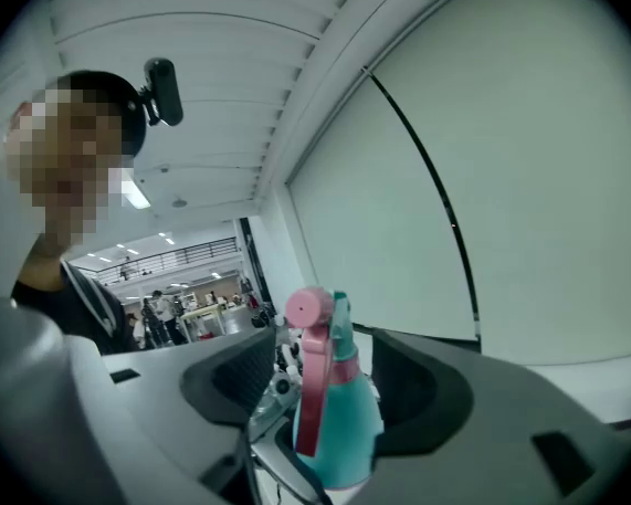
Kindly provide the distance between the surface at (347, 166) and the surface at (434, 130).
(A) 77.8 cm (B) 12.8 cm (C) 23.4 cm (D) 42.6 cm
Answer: (A) 77.8 cm
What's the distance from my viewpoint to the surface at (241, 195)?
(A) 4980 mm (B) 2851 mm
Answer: (B) 2851 mm
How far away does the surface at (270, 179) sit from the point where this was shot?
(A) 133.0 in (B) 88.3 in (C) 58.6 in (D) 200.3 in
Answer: (B) 88.3 in
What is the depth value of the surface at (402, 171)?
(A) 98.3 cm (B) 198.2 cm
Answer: (A) 98.3 cm
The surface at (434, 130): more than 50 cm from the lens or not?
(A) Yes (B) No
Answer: (A) Yes
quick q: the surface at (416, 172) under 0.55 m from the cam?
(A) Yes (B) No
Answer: (B) No
